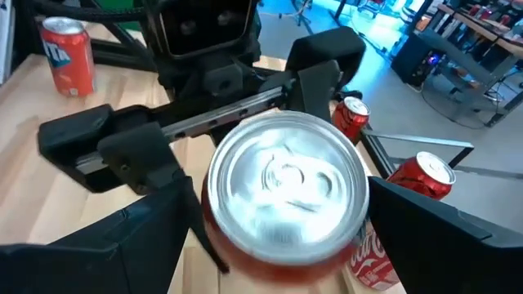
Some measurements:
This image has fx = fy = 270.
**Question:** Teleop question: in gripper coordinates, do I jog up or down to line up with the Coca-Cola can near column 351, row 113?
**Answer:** down

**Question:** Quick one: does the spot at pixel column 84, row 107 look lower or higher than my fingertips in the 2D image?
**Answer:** higher

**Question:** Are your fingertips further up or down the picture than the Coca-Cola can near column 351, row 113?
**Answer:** down

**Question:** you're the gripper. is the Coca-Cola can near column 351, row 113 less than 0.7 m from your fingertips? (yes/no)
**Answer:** yes

